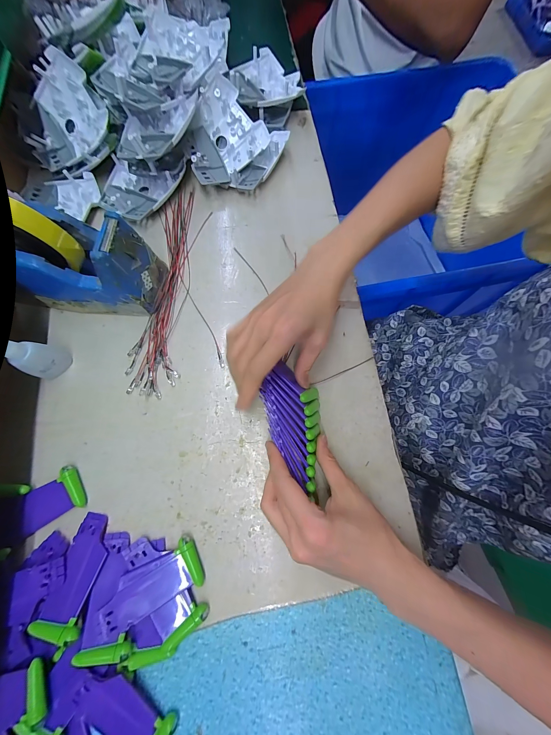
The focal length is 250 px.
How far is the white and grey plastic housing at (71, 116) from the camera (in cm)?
33.7
